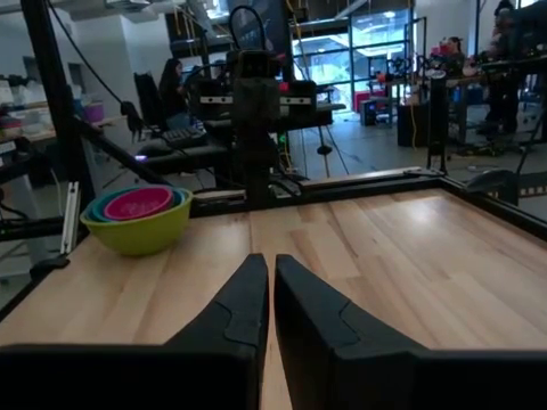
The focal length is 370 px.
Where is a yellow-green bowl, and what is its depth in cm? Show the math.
Position in the image: (137, 231)
Endpoints: (93, 235), (188, 217)
Apparent size = √((188 − 93)² + (235 − 217)²) = 97 px
Physical size ≈ 15.4 cm
Depth = focal length × physical size ÷ apparent size = 370 × 15.4 ÷ 97 = 58.7 cm
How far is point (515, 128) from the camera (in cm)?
425.6
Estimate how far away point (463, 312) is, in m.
0.374
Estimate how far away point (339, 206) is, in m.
0.731
